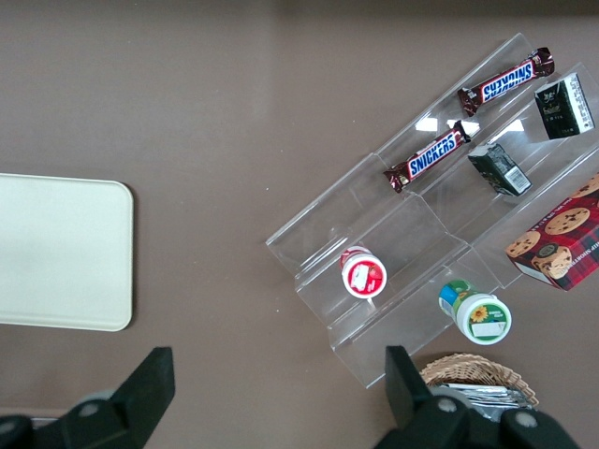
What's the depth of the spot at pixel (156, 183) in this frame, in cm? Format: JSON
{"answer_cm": 61}
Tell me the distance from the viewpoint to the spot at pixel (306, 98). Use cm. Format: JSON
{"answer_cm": 58}
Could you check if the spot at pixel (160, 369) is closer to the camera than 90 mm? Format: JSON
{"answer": false}
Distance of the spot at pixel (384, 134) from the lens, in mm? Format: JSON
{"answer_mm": 588}
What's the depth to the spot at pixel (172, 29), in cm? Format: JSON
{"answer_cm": 58}
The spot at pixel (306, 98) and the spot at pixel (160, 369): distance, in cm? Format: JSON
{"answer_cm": 52}
